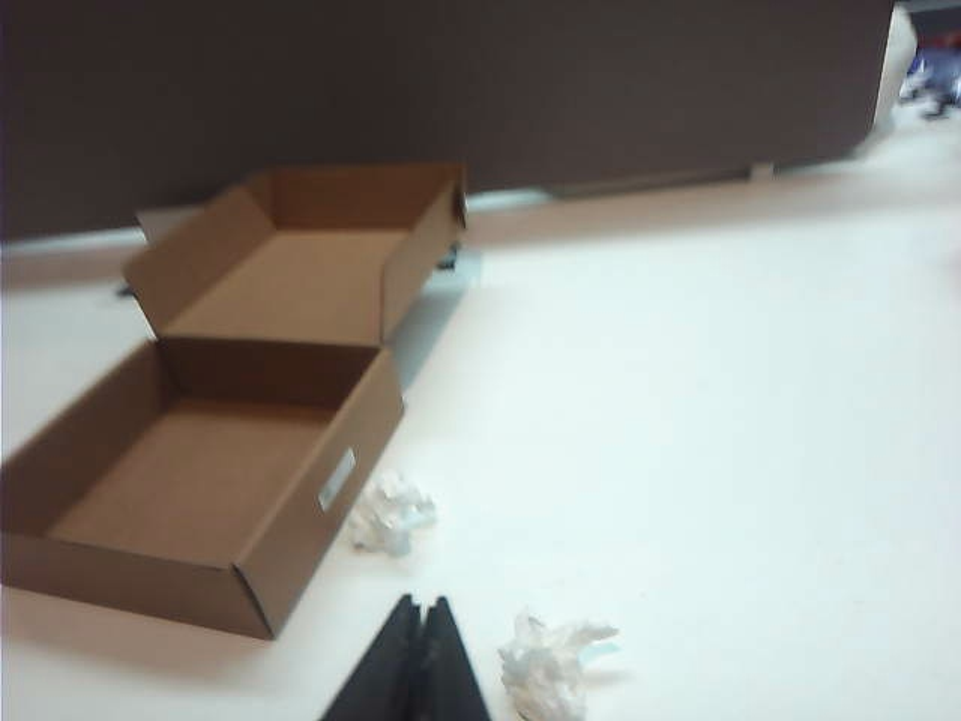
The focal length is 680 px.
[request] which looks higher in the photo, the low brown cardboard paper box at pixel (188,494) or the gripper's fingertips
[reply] In the photo, the low brown cardboard paper box at pixel (188,494) appears higher than the gripper's fingertips.
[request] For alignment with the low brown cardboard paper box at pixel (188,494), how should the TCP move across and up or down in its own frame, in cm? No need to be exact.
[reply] It's 20cm to the left and 24cm down.
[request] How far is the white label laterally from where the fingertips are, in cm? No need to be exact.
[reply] Roughly 8cm to the left for the white label.
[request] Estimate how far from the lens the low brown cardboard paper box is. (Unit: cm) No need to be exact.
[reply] 46cm or so.
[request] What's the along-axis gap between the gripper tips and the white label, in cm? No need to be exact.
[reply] Still 26cm.
